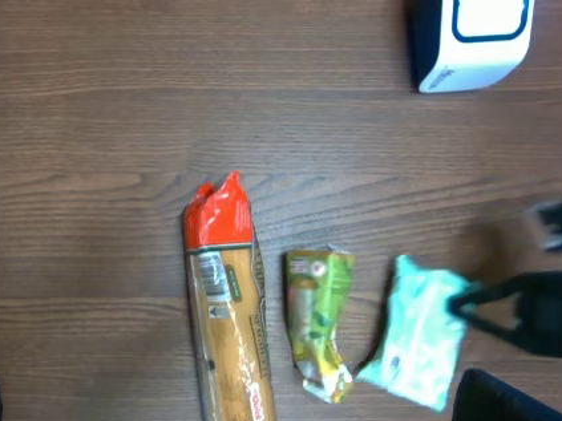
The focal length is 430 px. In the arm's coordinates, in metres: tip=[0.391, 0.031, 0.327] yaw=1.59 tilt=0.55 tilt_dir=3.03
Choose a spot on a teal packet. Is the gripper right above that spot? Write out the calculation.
Teal packet: at (411, 367)
Spot straight below the gripper: (193, 307)
Error right in the image ≈ 0.210 m
Error up in the image ≈ -0.058 m
Image right, in the arm's axes = (cos(yaw), sin(yaw)) = (cos(1.59), sin(1.59)) = (-0.019, 1.000)
Image up, in the arm's axes = (-sin(yaw), cos(yaw)) = (-1.000, -0.019)
Move = error right * image right + error up * image up = 0.210 * (-0.019, 1.000) + (-0.058) * (-1.000, -0.019) = (0.054, 0.211) m
New position = tip + move = (0.391, 0.031) + (0.054, 0.211) = (0.445, 0.242) m
Length of the move = sqrt(0.054^2 + 0.211^2) = 0.218 m
Lined up (within 0.02 m)? 0.218 >= 0.02, so no
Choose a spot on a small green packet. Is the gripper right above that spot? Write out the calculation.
Small green packet: at (319, 270)
Spot straight below the gripper: (193, 307)
Error right in the image ≈ 0.109 m
Error up in the image ≈ 0.034 m
Image right, in the arm's axes = (cos(yaw), sin(yaw)) = (cos(1.59), sin(1.59)) = (-0.019, 1.000)
Image up, in the arm's axes = (-sin(yaw), cos(yaw)) = (-1.000, -0.019)
Move = error right * image right + error up * image up = 0.109 * (-0.019, 1.000) + 0.034 * (-1.000, -0.019) = (-0.036, 0.108) m
New position = tip + move = (0.391, 0.031) + (-0.036, 0.108) = (0.355, 0.139) m
Length of the move = sqrt((-0.036)^2 + 0.108^2) = 0.114 m
Lined up (within 0.02 m)? 0.114 >= 0.02, so no
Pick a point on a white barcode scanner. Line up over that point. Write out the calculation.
White barcode scanner: at (470, 33)
Spot straight below the gripper: (193, 307)
Error right in the image ≈ 0.252 m
Error up in the image ≈ 0.252 m
Image right, in the arm's axes = (cos(yaw), sin(yaw)) = (cos(1.59), sin(1.59)) = (-0.019, 1.000)
Image up, in the arm's axes = (-sin(yaw), cos(yaw)) = (-1.000, -0.019)
Move = error right * image right + error up * image up = 0.252 * (-0.019, 1.000) + 0.252 * (-1.000, -0.019) = (-0.257, 0.247) m
New position = tip + move = (0.391, 0.031) + (-0.257, 0.247) = (0.134, 0.278) m
Length of the move = sqrt((-0.257)^2 + 0.247^2) = 0.356 m
Lined up to begin with (within 0.02 m)? 0.356 >= 0.02, so no
